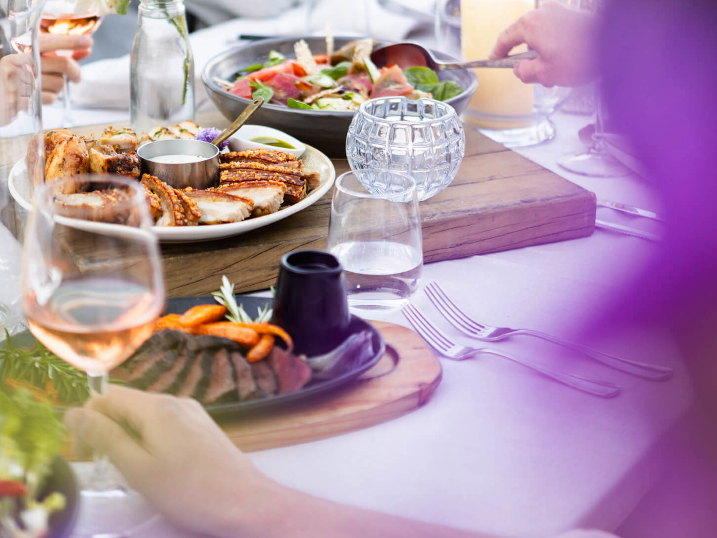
Physically, the grey ceramic salad bowl @ [303, 119] is about 24.1 centimetres in length.
Looking at the grey ceramic salad bowl @ [303, 119] and the wine glass with rosé @ [92, 303], the camera sits closer to the wine glass with rosé.
